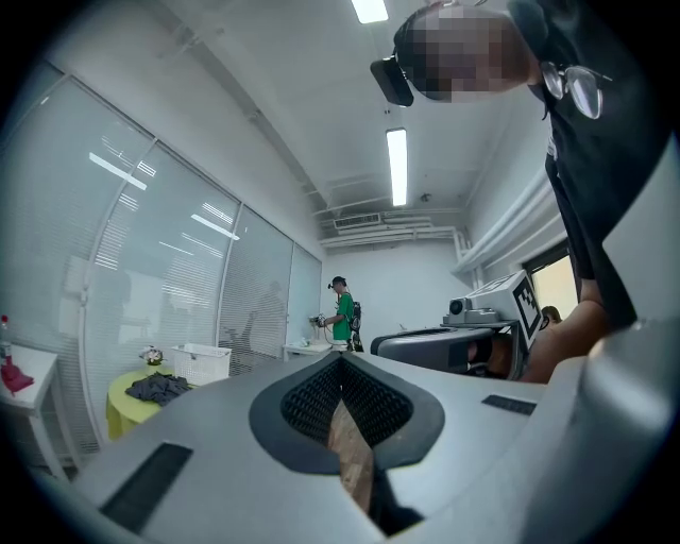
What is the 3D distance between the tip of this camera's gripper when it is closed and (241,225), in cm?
187.4

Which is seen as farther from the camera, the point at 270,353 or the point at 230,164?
the point at 270,353

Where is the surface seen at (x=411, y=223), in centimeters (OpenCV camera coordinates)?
(132.7, -93.6, 275.6)

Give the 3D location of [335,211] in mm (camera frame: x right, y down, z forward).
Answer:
(-99, -1272, 3153)

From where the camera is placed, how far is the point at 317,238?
322.3 centimetres

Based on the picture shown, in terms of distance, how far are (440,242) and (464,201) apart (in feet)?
3.120

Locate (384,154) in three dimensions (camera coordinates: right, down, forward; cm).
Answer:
(62.4, -169.9, 192.7)

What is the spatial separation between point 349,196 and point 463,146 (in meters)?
2.021

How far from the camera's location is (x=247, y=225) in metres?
1.611

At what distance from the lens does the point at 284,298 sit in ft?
7.111

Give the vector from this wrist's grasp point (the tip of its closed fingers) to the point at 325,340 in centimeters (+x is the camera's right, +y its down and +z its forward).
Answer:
(-25.7, 110.0, 253.9)

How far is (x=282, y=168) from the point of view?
2.163 metres

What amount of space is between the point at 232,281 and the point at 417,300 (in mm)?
2915

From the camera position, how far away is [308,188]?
2750mm

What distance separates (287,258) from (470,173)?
3173mm

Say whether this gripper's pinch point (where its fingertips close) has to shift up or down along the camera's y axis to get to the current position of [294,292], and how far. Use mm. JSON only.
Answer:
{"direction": "down", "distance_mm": 236}

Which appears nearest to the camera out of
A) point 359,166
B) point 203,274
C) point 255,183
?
point 203,274

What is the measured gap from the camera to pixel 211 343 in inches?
44.96

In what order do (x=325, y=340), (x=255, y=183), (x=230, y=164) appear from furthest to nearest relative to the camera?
(x=325, y=340) > (x=255, y=183) > (x=230, y=164)

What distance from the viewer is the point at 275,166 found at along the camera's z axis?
202.5 centimetres

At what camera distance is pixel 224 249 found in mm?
1350

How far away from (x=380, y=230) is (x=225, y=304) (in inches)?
104.52

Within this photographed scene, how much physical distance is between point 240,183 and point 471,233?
3.626 metres

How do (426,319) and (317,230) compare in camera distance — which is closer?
(426,319)

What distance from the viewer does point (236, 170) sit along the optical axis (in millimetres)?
1417

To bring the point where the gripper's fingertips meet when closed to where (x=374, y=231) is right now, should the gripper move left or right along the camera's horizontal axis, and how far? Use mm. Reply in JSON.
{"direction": "right", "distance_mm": 639}

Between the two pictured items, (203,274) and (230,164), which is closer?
(203,274)
